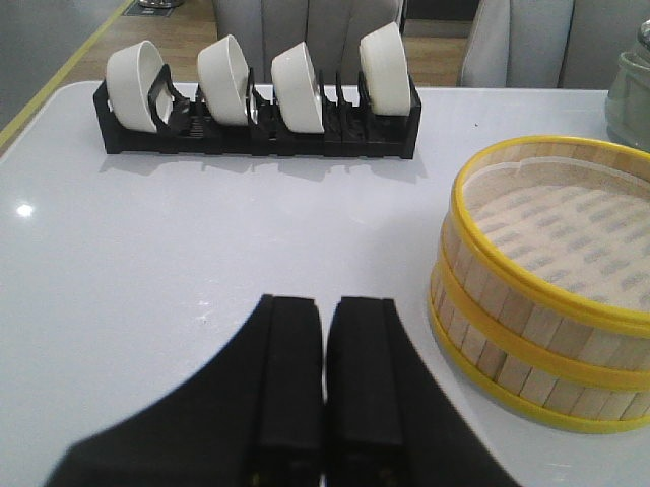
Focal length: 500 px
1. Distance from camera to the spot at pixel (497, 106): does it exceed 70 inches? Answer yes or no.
No.
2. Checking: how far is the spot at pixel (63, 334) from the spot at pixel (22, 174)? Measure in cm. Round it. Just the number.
27
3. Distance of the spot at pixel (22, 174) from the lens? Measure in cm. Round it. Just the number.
60
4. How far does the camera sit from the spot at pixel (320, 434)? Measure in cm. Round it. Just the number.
7
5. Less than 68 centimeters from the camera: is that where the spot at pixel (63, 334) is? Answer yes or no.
Yes.
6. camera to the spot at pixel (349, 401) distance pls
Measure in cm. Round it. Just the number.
8
